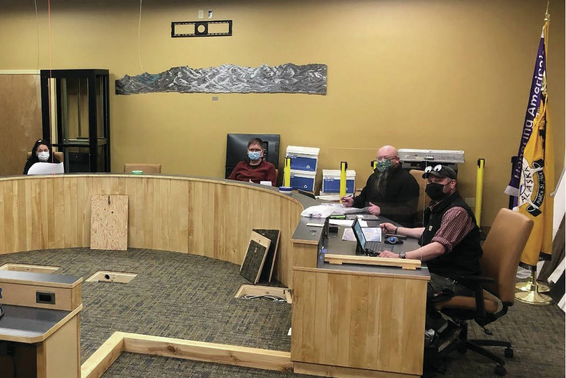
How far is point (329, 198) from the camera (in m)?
5.92
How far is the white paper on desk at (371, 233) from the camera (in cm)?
368.4
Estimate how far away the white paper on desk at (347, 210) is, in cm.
431.6
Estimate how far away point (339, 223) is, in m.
4.07
